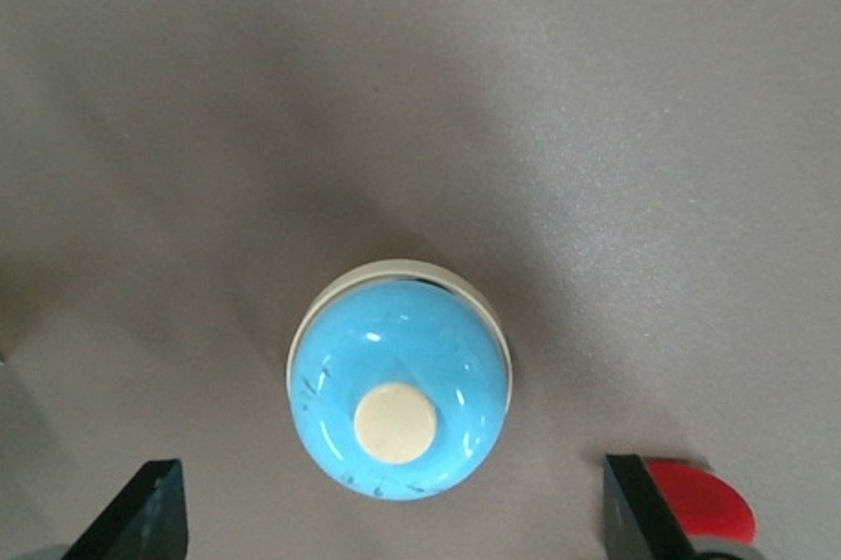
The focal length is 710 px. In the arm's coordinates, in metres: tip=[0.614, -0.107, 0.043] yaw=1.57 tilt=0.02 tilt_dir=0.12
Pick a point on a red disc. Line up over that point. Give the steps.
Red disc: pixel (707, 509)
Going straight down, the gripper lands at: (395, 460)
Gap right in the picture ≈ 0.083 m
Gap up in the picture ≈ -0.027 m
Picture right, in the arm's axes = (cos(yaw), sin(yaw)) = (cos(1.57), sin(1.57)) = (0.001, 1.000)
Picture up, in the arm's axes = (-sin(yaw), cos(yaw)) = (-1.000, 0.001)
Move = gap right * picture right + gap up * picture up = 0.083 * (0.001, 1.000) + (-0.027) * (-1.000, 0.001) = (0.027, 0.083) m
Target = tip + move = (0.614, -0.107) + (0.027, 0.083) = (0.641, -0.024) m
Distance to move = sqrt(0.027^2 + 0.083^2) = 0.087 m
Lined up already (within 0.02 m)? 0.087 >= 0.02, so no
